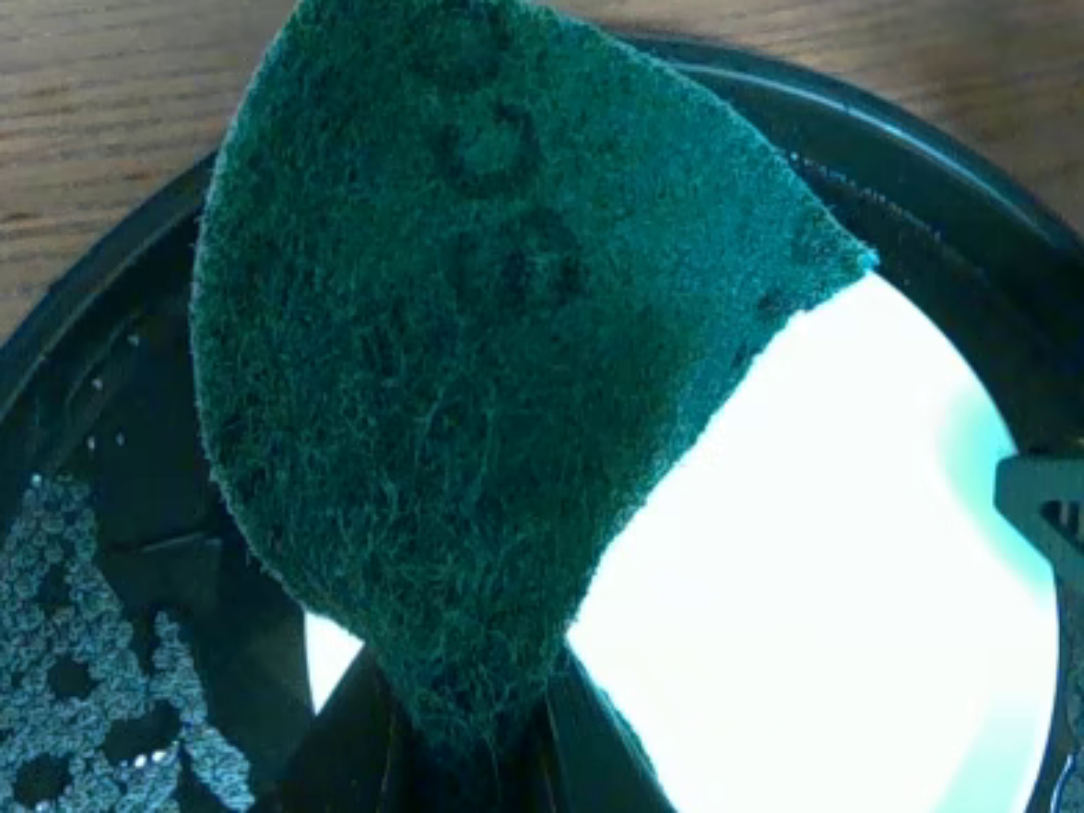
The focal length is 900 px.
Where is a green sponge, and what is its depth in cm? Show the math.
Location: (518, 241)
Edge pixels: (264, 560), (643, 56)
Span in the image = √((643 − 264)² + (560 − 56)²) = 631 px
Real span ≈ 5.5 cm
Depth = focal length × real span ÷ span in the image = 900 × 5.5 ÷ 631 = 7.8 cm
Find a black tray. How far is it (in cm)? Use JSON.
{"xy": [81, 405], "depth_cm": 20.3}
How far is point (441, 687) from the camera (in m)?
0.07
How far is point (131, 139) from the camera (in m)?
0.23
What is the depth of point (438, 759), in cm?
7.2
